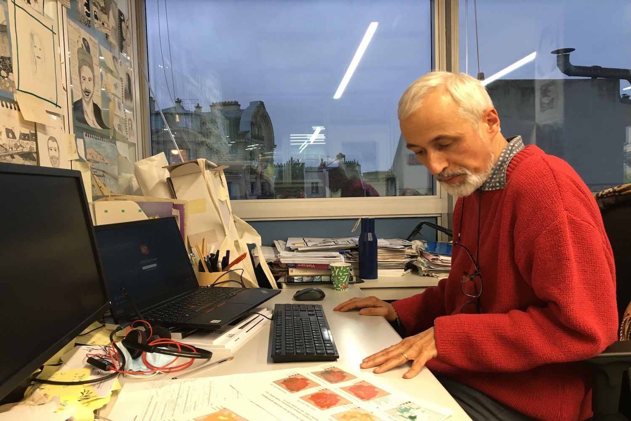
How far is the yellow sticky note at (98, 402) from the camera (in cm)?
66.6
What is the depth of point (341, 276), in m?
1.552
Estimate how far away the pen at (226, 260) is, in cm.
149.8
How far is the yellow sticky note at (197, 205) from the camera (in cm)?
159.7
